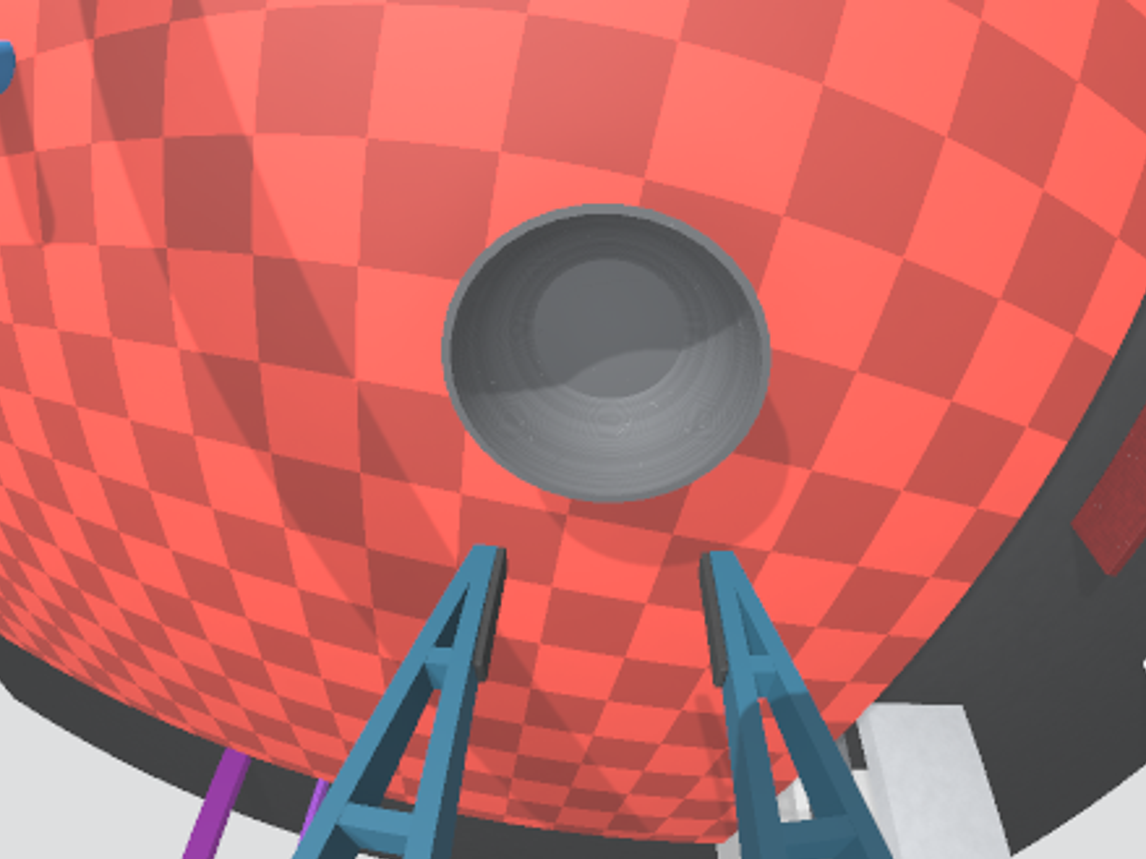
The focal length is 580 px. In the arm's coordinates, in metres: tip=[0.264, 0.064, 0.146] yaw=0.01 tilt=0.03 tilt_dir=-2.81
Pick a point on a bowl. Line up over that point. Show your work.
Bowl: pixel (606, 353)
Spot straight below the gripper: (618, 342)
Offset right in the picture ≈ -0.004 m
Offset up in the picture ≈ -0.005 m
Picture right, in the arm's axes = (cos(yaw), sin(yaw)) = (cos(0.01), sin(0.01)) = (1.000, 0.010)
Picture up, in the arm's axes = (-sin(yaw), cos(yaw)) = (-0.010, 1.000)
Move = offset right · picture right + offset up · picture up = -0.004 · (1.000, 0.010) + (-0.005) · (-0.010, 1.000) = (-0.004, -0.005) m
New position = tip + move = (0.264, 0.064) + (-0.004, -0.005) = (0.260, 0.059) m
Distance to move = √((-0.004)² + (-0.005)²) = 0.006 m
Lined up before moving (within 0.02 m)? 0.006 < 0.02, so yes
